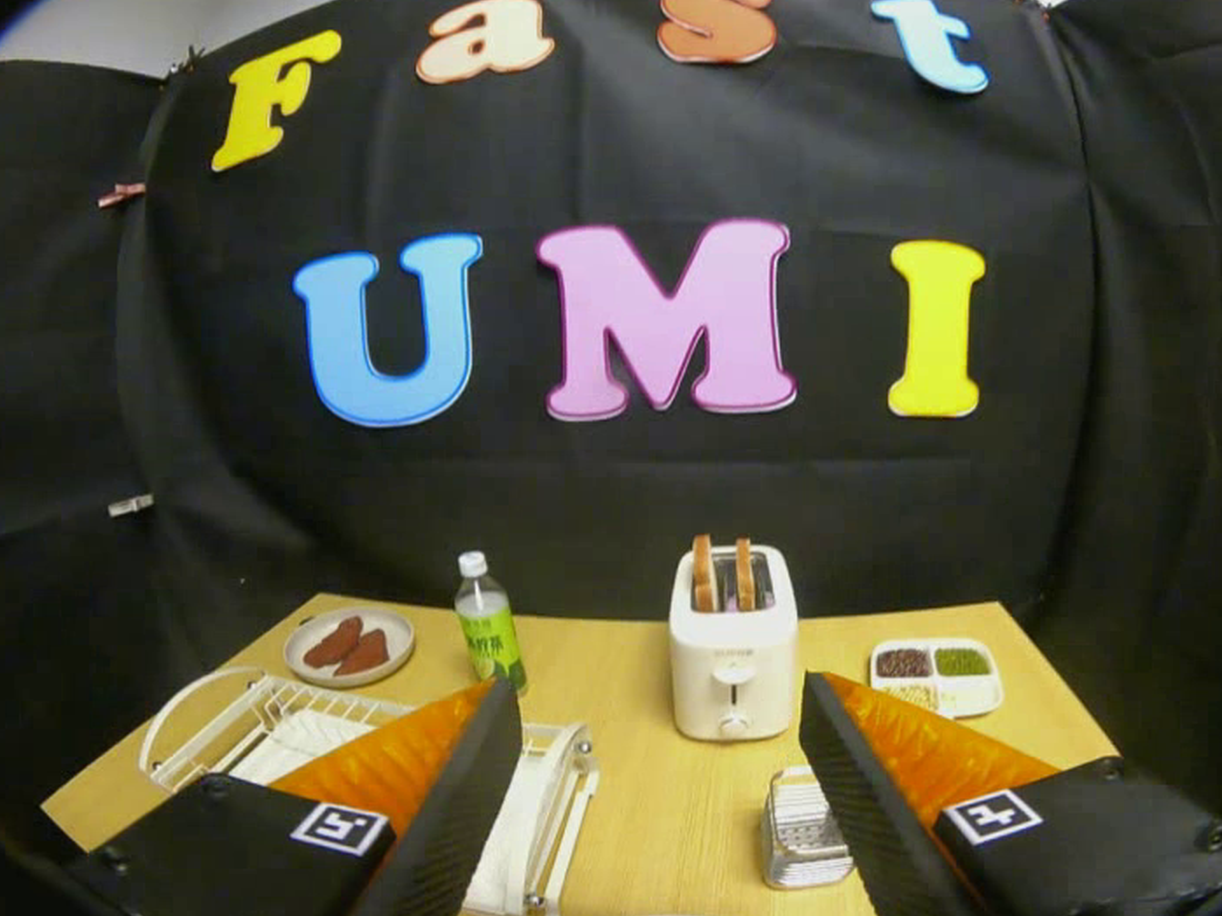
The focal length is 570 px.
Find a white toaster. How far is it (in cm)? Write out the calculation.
Pixel: (731, 649)
Opposite edges: (668, 640), (798, 640)
Size in pixels = 798 − 668 = 130 px
Actual size ≈ 11.8 cm
Distance from the camera = focal length × actual size ÷ size in pixels = 570 × 11.8 ÷ 130 = 51.7 cm
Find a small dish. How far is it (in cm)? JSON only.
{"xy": [350, 647], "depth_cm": 65.6}
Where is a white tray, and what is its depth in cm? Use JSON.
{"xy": [936, 675], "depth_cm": 57.6}
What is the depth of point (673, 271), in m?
0.74
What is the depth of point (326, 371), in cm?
75.9
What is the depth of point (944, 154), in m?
0.69
